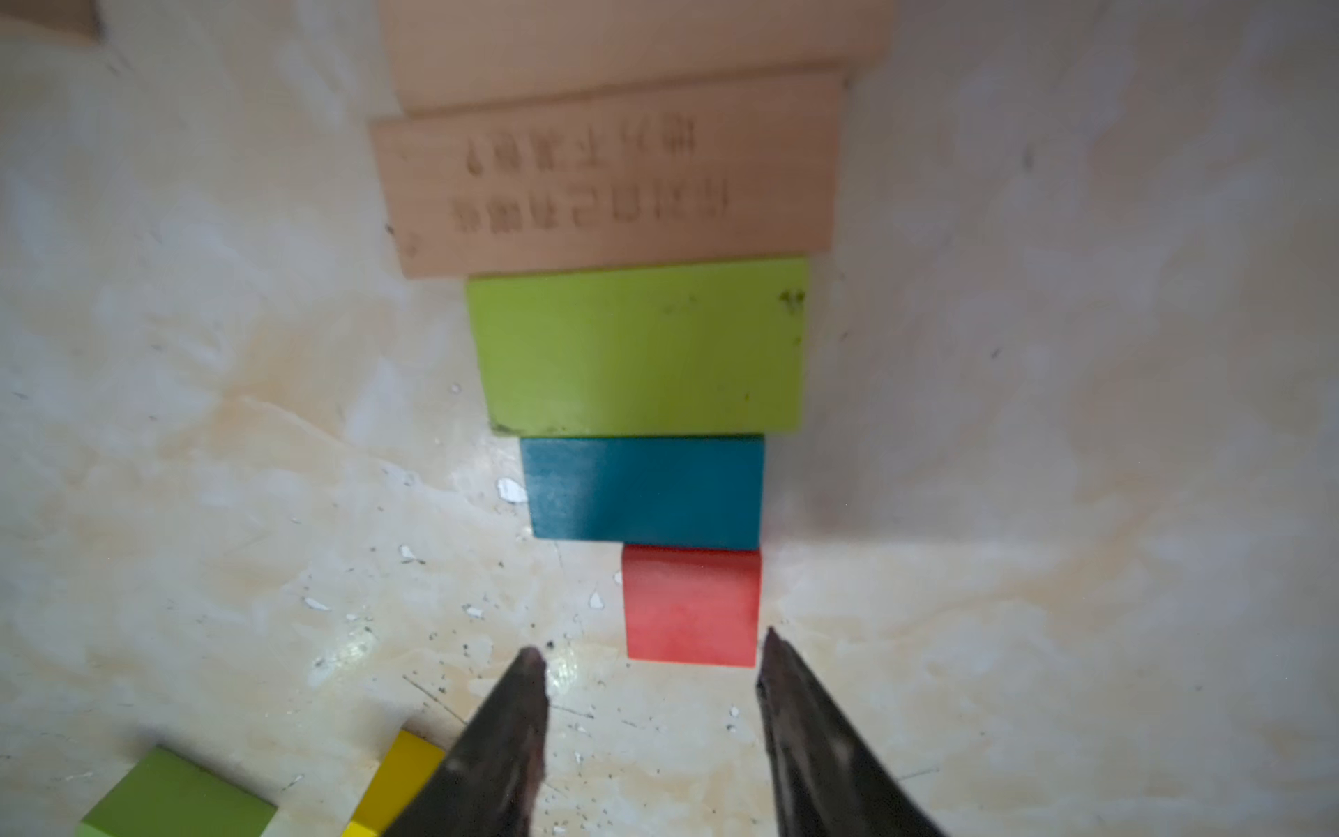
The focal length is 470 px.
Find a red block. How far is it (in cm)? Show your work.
Position in the image: (692, 605)
Endpoints: (624, 604), (759, 609)
Apparent size = sqrt((759 - 624)^2 + (609 - 604)^2) = 135 px
Actual size: about 3.0 cm
Distance = focal length * actual size / apparent size = 470 * 3.0 / 135 = 10.4 cm
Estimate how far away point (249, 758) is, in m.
0.17
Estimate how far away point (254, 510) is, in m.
0.13
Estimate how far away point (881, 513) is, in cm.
10.9
